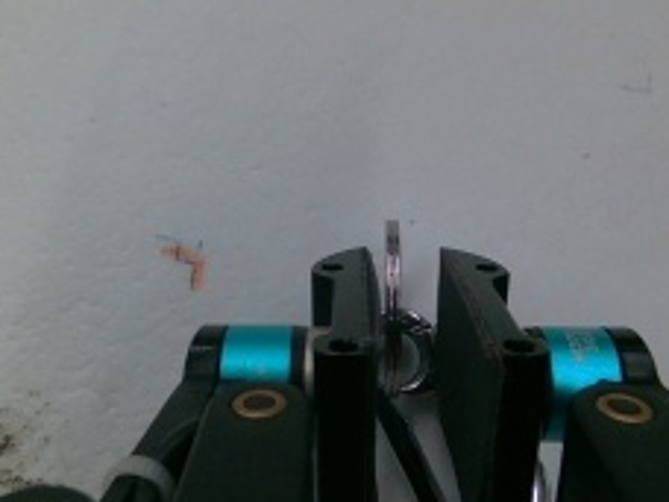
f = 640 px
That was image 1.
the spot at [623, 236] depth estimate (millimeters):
131
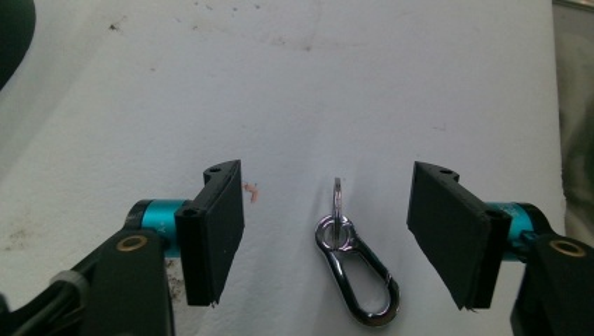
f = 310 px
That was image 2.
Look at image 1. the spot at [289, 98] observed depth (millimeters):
140
